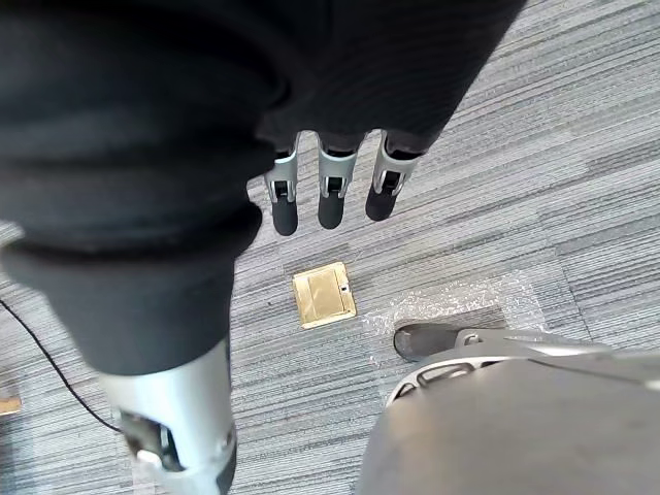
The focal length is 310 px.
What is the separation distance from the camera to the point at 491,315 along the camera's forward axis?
526 mm

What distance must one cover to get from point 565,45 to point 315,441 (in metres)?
0.875

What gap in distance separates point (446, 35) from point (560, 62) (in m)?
0.755

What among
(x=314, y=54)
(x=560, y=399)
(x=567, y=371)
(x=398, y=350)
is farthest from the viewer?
(x=398, y=350)

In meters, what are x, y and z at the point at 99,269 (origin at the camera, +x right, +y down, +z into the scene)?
(-0.032, 0.001, 0.044)

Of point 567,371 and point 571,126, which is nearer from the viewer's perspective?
point 567,371

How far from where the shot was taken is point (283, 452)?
56.8cm

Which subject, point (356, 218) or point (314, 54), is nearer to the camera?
point (314, 54)

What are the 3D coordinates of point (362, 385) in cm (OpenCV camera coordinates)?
(7.4, 22.5, 55.5)

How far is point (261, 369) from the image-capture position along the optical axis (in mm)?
606

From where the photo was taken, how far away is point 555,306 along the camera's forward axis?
50.6 cm

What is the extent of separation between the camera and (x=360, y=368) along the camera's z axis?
1.840ft

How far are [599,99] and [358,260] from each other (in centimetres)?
51.7

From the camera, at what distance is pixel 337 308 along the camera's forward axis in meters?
0.587

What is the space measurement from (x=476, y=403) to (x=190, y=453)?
5.39 inches

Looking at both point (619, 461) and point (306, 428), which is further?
point (306, 428)

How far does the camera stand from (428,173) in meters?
0.595

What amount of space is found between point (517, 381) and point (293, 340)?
17.35 inches

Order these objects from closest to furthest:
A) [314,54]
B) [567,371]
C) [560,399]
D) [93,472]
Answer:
[314,54]
[560,399]
[567,371]
[93,472]

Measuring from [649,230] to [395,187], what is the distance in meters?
0.599

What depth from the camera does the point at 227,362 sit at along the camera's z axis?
0.070 metres

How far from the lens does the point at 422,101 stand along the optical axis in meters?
0.062

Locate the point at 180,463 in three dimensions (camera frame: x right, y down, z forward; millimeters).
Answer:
(-28, 41, 62)
